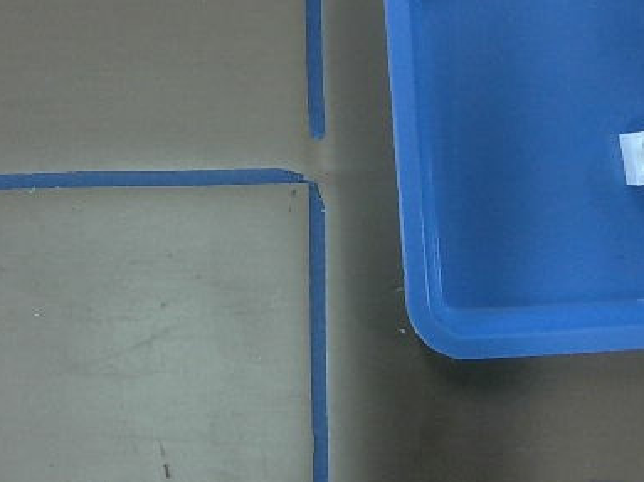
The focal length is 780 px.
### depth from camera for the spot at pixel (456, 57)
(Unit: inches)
19.3 inches.

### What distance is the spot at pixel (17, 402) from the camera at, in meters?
I'd say 0.519 meters.

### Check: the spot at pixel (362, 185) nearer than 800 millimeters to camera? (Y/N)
Y

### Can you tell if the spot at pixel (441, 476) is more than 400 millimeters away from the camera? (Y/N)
Y

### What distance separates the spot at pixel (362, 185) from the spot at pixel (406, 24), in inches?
The distance is about 4.1 inches.

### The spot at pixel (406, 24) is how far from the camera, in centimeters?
I'd estimate 45.9 centimeters.

